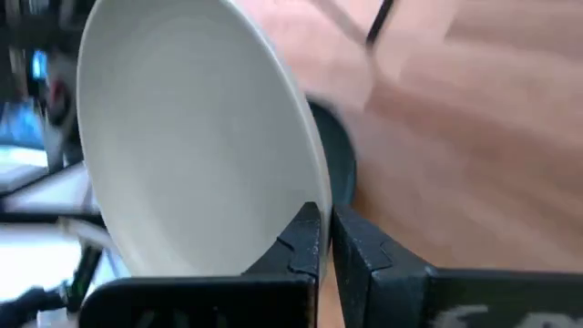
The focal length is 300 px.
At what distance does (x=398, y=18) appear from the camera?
1.029ft

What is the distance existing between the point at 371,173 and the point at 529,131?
135mm

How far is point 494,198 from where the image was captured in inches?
9.27

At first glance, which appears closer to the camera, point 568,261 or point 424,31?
point 568,261

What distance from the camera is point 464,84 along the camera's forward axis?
263 mm

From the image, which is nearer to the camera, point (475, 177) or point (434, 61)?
point (475, 177)

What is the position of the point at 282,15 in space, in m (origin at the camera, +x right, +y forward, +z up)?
(-0.022, 0.434, 0.221)

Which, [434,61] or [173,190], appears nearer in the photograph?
[173,190]

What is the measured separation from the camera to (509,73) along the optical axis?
242mm

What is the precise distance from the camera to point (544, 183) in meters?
0.217

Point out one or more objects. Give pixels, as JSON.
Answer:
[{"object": "cream plate", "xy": [183, 147]}]

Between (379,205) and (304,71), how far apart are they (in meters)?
0.201

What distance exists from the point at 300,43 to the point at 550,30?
0.266 m

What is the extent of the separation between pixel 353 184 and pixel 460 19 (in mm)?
184

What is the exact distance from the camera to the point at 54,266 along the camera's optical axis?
0.763 m

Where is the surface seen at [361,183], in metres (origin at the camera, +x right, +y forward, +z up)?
(0.067, 0.311, -0.020)

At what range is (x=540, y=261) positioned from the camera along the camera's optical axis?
0.212 meters

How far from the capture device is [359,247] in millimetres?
70
